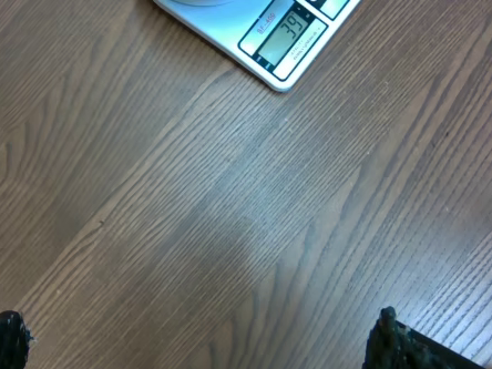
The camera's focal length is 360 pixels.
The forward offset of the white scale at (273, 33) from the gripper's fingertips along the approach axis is 0.292 m.
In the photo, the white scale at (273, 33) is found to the right of the gripper.
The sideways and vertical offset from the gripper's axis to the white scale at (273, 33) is 0.066 m right and 0.065 m up.
